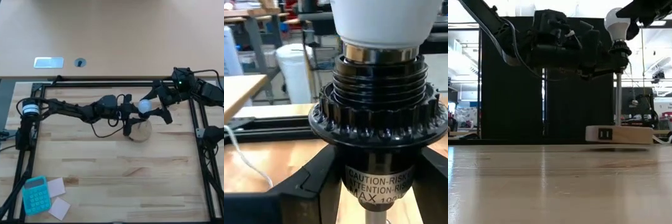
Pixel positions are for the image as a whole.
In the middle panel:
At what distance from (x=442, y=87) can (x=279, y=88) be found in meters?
2.129

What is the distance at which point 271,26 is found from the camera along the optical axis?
8.382 ft

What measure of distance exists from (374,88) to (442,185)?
3.9cm

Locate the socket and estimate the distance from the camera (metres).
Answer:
[378, 112], 0.066 metres

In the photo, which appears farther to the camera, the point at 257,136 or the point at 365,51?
the point at 257,136

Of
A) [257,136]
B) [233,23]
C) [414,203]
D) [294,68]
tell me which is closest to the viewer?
[414,203]

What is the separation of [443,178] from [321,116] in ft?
0.158

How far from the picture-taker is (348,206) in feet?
0.968

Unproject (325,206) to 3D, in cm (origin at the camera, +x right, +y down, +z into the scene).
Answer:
(-0.3, 3.0, 6.5)

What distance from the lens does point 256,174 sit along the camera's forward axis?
37.4cm

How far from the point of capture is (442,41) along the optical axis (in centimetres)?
68.1

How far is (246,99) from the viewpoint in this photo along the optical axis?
0.714 m

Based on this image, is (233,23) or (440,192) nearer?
(440,192)

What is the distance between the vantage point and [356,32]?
6.4 cm

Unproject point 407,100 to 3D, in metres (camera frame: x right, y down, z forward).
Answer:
(0.024, -0.004, 0.069)

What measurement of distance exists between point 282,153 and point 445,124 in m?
0.381

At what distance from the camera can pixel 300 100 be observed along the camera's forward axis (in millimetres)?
2342

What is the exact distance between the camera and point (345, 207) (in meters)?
0.294
